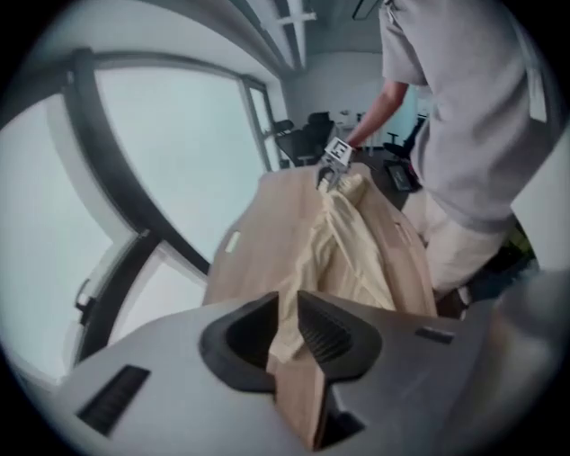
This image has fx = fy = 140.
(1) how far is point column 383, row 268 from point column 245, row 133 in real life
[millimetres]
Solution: Close to 1791 mm.
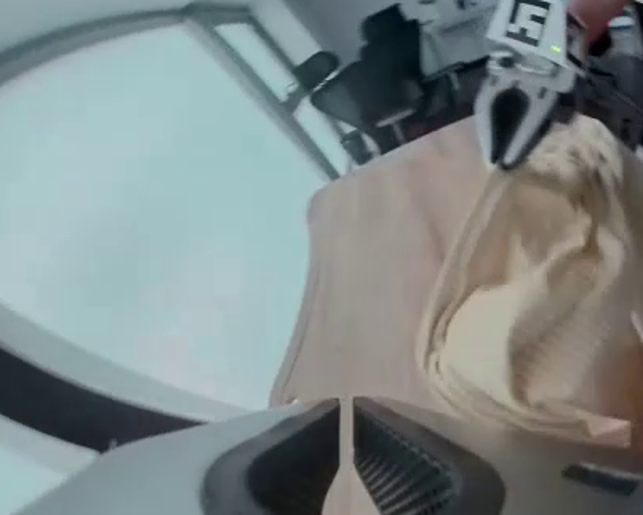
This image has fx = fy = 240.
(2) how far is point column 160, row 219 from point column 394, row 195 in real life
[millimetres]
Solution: Close to 676 mm.
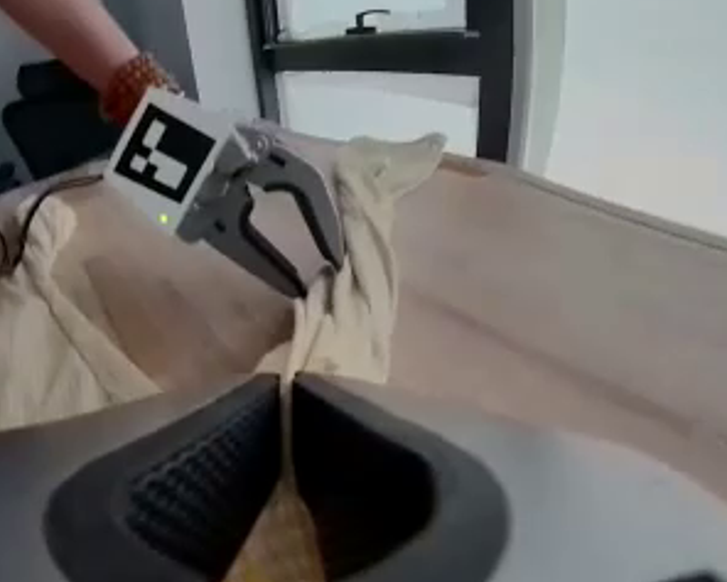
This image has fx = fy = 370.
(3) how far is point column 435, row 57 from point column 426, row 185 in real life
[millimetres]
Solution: Close to 487 mm.
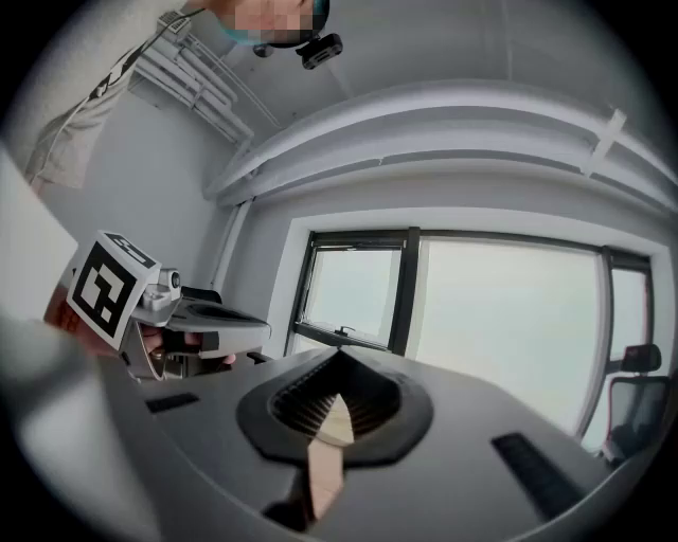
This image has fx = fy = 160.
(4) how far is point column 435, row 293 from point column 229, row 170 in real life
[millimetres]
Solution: Close to 1960 mm.
